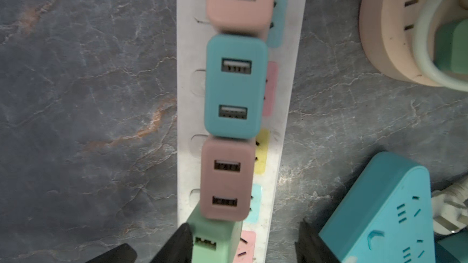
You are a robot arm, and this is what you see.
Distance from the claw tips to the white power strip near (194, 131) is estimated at 8.1 centimeters.
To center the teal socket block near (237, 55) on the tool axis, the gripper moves 0.3 centimeters to the left and 8.0 centimeters up.
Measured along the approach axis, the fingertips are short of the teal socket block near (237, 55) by 2.6 centimeters.
